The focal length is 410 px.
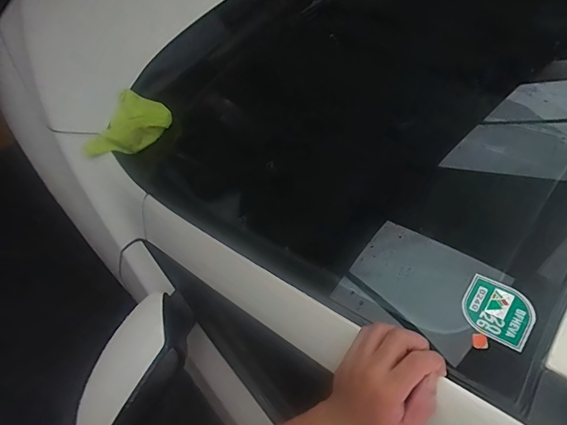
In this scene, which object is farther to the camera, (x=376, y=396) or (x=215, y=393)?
(x=215, y=393)

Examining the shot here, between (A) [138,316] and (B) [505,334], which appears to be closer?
(B) [505,334]

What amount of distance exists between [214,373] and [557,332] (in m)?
0.795

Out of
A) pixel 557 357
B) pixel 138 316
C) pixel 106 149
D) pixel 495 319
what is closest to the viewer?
pixel 557 357

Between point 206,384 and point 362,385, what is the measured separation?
658 millimetres

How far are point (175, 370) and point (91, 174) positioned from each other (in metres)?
0.487

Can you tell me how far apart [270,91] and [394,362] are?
123.7 cm

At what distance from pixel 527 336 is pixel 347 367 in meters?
0.179

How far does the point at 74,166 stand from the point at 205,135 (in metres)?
0.454

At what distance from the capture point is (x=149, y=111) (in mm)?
913

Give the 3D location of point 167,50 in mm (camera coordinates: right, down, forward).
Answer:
(-305, -424, 1076)

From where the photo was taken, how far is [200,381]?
0.961 meters

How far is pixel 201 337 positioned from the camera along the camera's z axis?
3.181 feet

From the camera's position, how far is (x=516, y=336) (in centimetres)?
40.0

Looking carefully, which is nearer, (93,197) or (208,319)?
(208,319)

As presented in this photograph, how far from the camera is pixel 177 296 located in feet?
2.661

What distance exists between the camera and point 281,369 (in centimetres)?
74.2

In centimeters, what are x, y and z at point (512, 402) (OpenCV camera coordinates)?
(21.1, 17.5, 37.7)

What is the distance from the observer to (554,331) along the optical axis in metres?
0.387

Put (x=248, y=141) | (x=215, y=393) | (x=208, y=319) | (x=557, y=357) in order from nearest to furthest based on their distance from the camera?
(x=557, y=357) → (x=208, y=319) → (x=215, y=393) → (x=248, y=141)

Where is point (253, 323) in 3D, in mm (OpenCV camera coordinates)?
(-55, 202, 744)

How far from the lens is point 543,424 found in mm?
355

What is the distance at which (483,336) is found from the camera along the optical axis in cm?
41.0
